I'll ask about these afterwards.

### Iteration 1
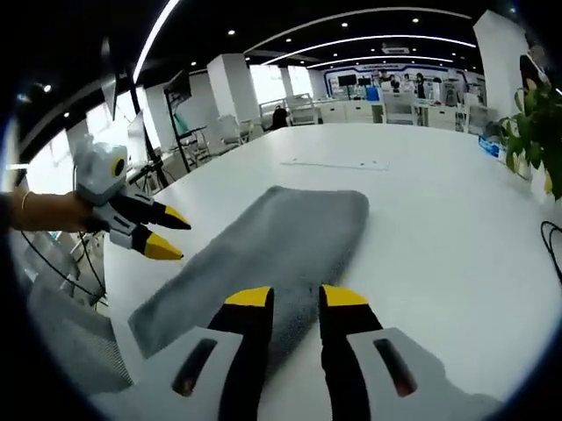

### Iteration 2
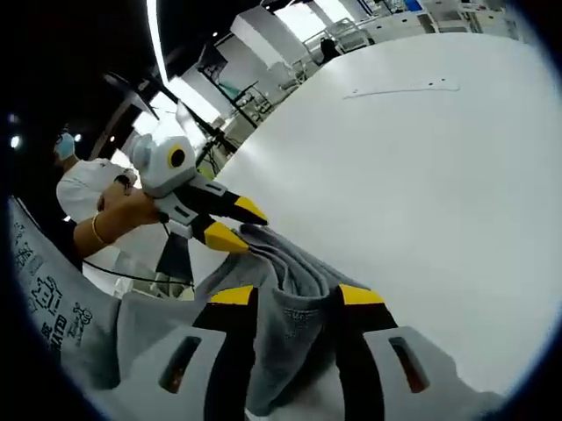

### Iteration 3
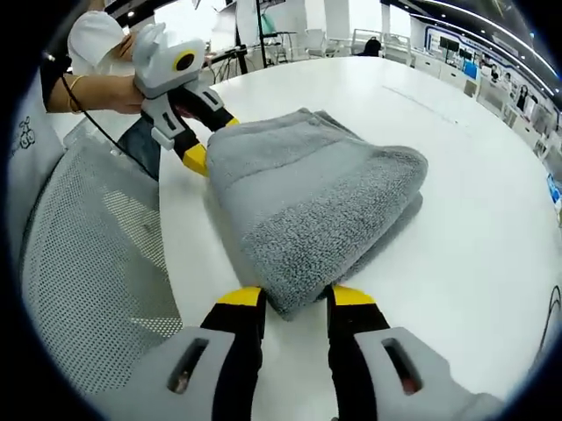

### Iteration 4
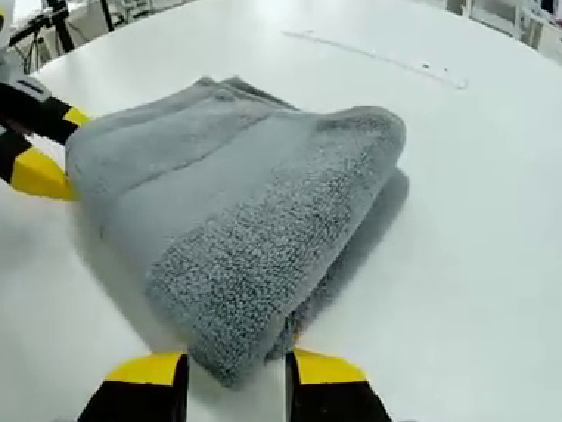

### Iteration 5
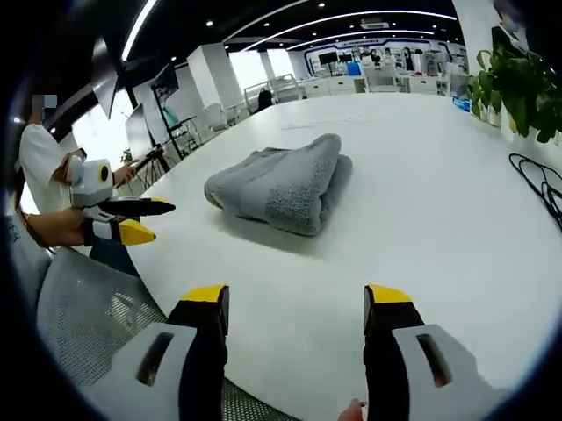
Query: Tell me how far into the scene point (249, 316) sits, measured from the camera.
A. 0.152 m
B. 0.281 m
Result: A.
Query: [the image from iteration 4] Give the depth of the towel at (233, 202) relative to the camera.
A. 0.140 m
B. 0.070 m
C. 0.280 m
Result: A.
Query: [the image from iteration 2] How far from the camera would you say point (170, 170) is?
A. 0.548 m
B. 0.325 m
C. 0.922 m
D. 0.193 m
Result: D.
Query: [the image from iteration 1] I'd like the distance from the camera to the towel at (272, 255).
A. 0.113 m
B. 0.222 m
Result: B.
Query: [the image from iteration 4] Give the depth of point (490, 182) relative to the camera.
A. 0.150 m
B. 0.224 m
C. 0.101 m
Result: B.
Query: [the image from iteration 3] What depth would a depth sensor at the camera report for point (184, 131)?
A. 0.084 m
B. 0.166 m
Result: B.
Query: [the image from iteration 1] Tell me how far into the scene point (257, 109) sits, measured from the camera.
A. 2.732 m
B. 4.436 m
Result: B.
